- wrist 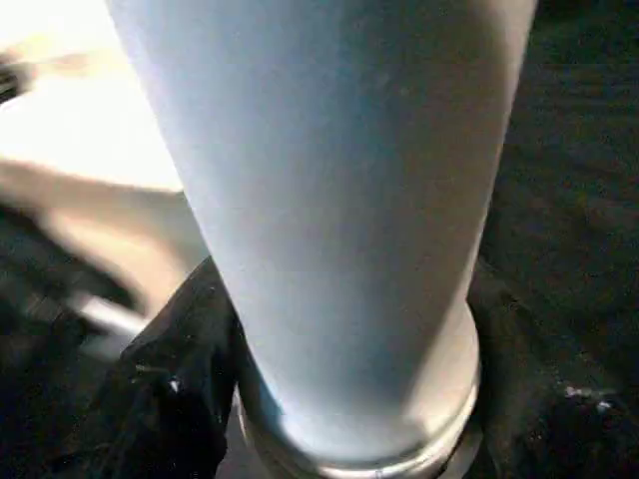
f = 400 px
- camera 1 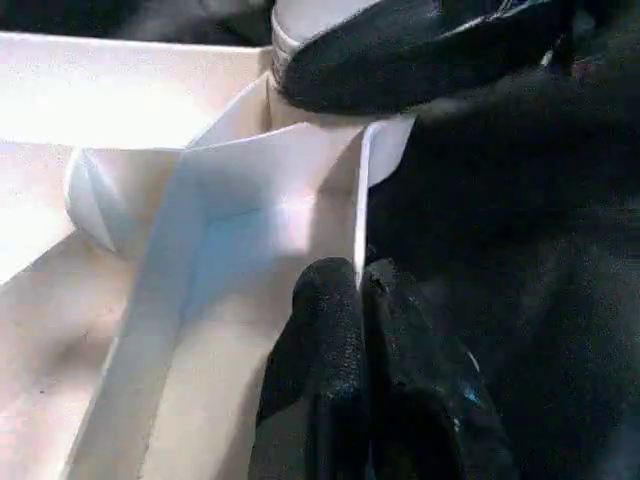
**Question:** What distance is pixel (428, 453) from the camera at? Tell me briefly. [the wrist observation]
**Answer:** Its depth is about 7.6 centimeters.

